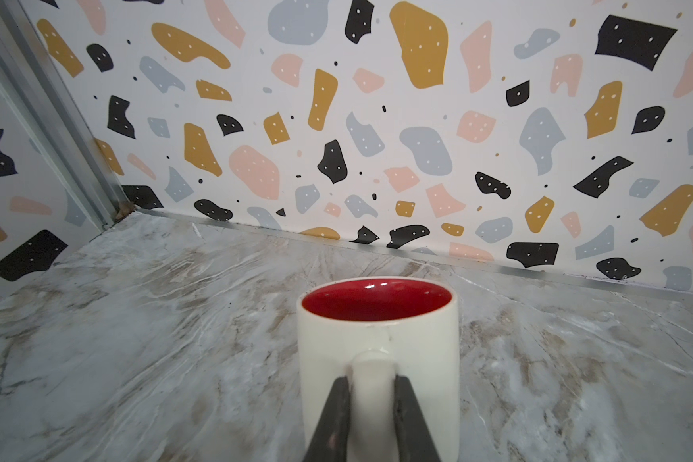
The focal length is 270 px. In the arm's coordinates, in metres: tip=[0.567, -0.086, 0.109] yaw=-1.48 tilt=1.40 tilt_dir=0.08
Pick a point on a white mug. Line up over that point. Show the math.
White mug: pixel (378, 335)
Going straight down, the gripper lands at: (377, 392)
Gap right in the image: about -0.001 m
Gap up in the image: about 0.010 m
Image right, in the arm's axes = (cos(yaw), sin(yaw)) = (cos(-1.48), sin(-1.48)) = (0.091, -0.996)
Image up, in the arm's axes = (-sin(yaw), cos(yaw)) = (0.996, 0.091)
Move = gap right * image right + gap up * image up = -0.001 * (0.091, -0.996) + 0.010 * (0.996, 0.091) = (0.010, 0.002) m
Goal = tip + move = (0.567, -0.086) + (0.010, 0.002) = (0.577, -0.084) m
Length of the move = sqrt(0.010^2 + 0.002^2) = 0.010 m
Lined up to begin with (within 0.02 m)? 0.010 < 0.02, so yes
